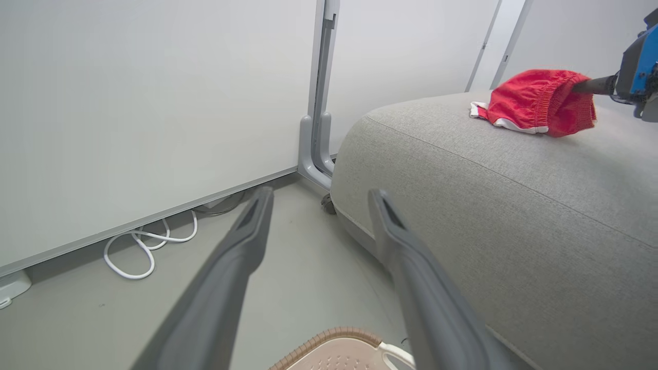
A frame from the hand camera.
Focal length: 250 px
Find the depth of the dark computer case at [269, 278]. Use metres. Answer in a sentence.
This photo doesn't show any dark computer case.
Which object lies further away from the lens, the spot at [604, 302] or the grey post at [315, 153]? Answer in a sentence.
Given the spot at [604, 302] and the grey post at [315, 153], the farther one from the lens is the grey post at [315, 153].
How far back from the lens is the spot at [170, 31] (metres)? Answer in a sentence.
Looking through the camera, the spot at [170, 31] is about 0.423m away.
